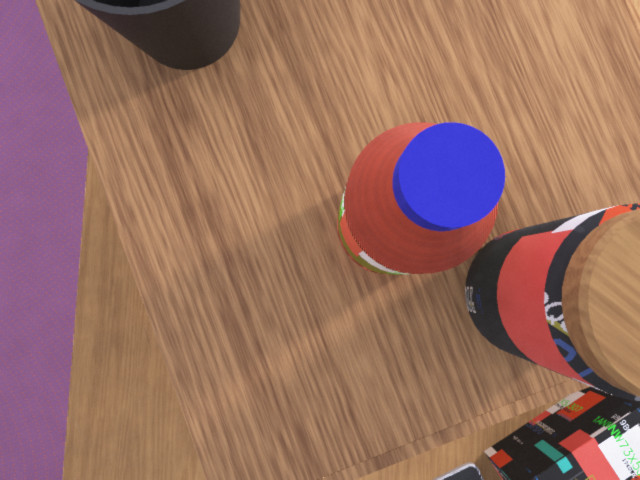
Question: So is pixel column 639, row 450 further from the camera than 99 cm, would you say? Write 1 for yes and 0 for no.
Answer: 0

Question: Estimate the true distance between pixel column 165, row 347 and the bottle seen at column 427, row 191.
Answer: 18.9 cm

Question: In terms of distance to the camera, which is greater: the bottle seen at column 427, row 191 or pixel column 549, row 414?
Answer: Pixel column 549, row 414

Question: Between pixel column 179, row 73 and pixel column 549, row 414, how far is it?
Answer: 50.6 cm

